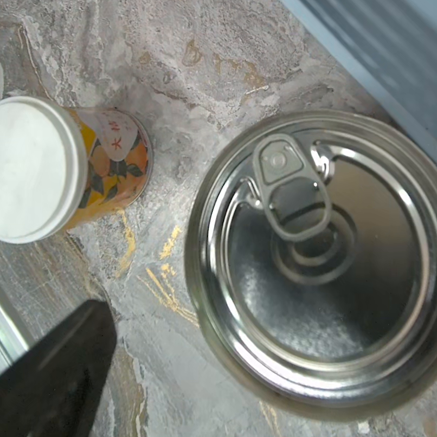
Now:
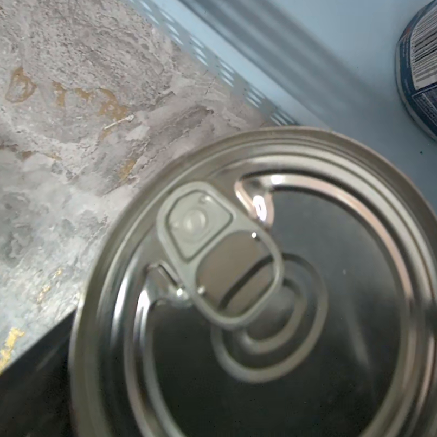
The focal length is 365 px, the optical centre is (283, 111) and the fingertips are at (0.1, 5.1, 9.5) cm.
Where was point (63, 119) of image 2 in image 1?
[218, 82]
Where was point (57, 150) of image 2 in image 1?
[212, 106]
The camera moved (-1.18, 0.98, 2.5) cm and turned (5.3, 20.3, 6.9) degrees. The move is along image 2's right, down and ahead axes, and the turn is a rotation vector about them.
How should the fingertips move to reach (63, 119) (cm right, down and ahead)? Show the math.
Same point in image 1: (218, 82)
Lens distortion: small, but non-square pixels can throw off triangulation
Depth: about 18.1 cm
Right of the camera = (x - centre x) * depth / focal length = (63 - 283) * 18.1 / 365 = -10.9 cm
Down from the camera = (y - centre y) * depth / focal length = (119 - 111) * 18.1 / 365 = 0.4 cm
From the fingertips = (right, down, depth) - fingertips = (-10.9, 0.4, 18.1) - (0.1, 5.1, 9.5) = (-11.0, -4.7, 8.6) cm
If I closed now, would that point be between the fingertips? no
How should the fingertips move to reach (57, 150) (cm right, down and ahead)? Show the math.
Same point in image 1: (212, 106)
Lens distortion: small, but non-square pixels can throw off triangulation
Depth: about 17.9 cm
Right of the camera = (x - centre x) * depth / focal length = (57 - 283) * 17.9 / 365 = -11.1 cm
Down from the camera = (y - centre y) * depth / focal length = (150 - 111) * 17.9 / 365 = 1.9 cm
From the fingertips = (right, down, depth) - fingertips = (-11.1, 1.9, 17.9) - (0.1, 5.1, 9.5) = (-11.2, -3.2, 8.4) cm
If I closed now, would that point be between the fingertips? no
